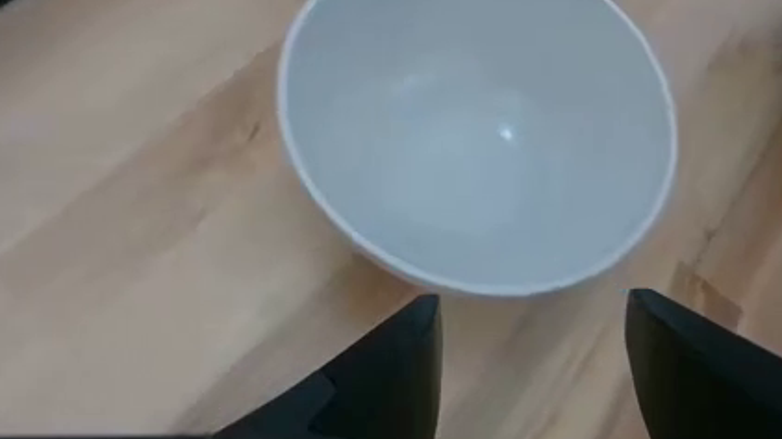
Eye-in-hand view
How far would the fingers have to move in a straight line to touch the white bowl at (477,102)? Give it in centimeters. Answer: 18.8
